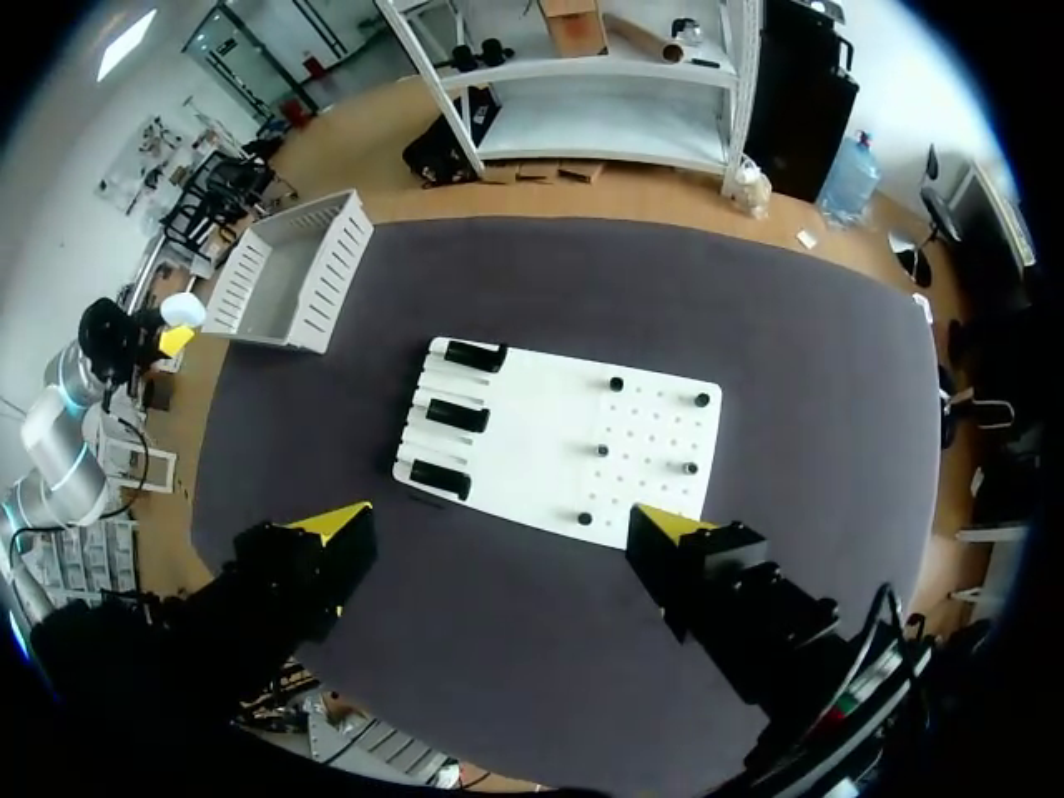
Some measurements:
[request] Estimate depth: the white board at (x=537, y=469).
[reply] Around 0.307 meters
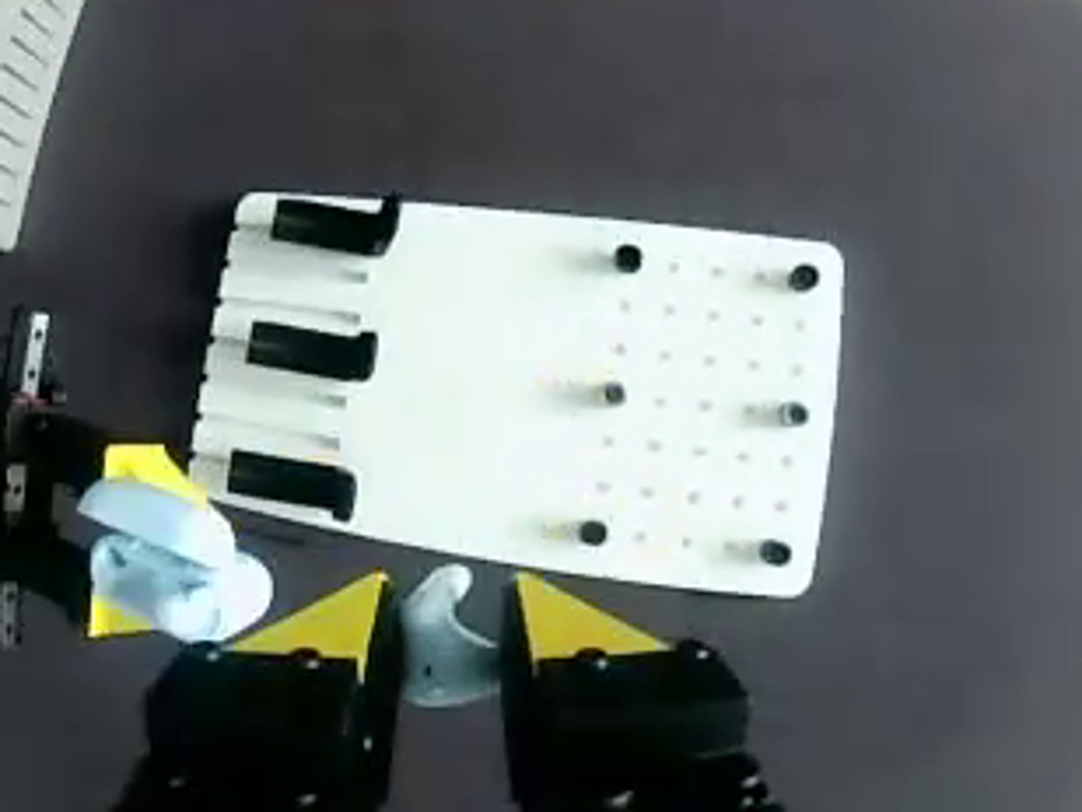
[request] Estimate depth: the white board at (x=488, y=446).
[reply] Around 0.323 meters
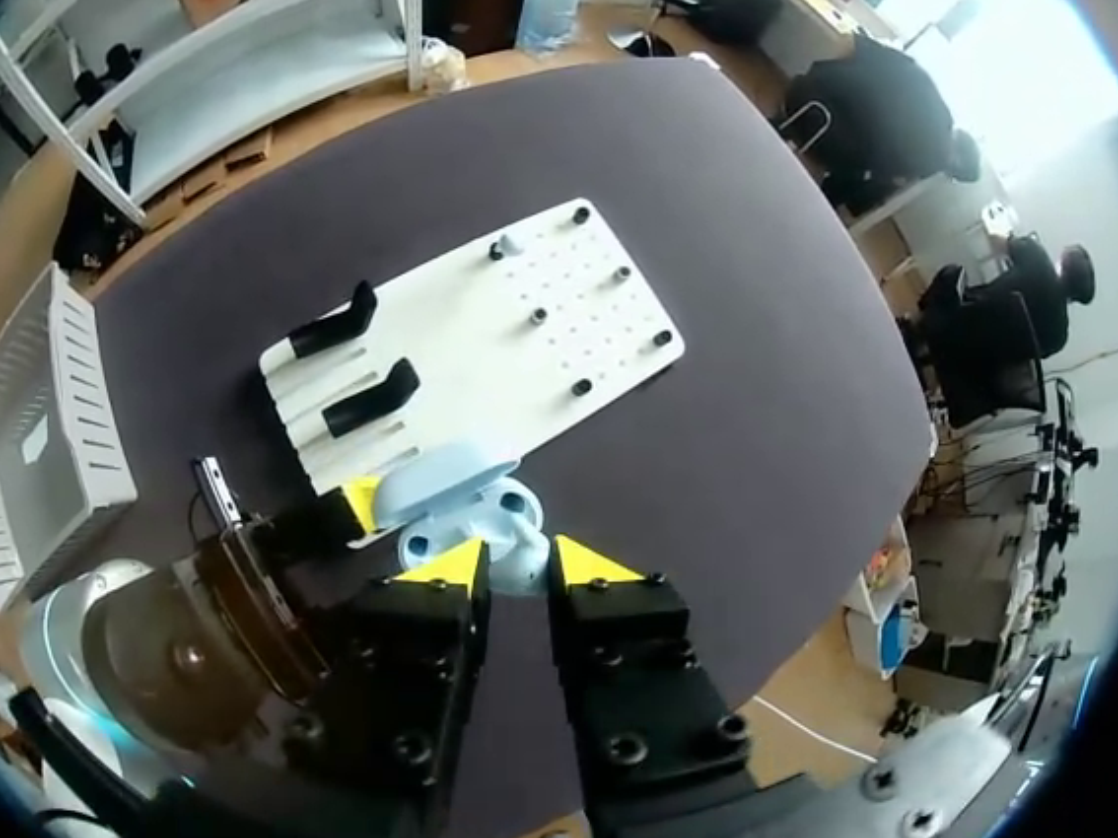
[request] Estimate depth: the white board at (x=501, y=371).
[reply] Around 0.293 meters
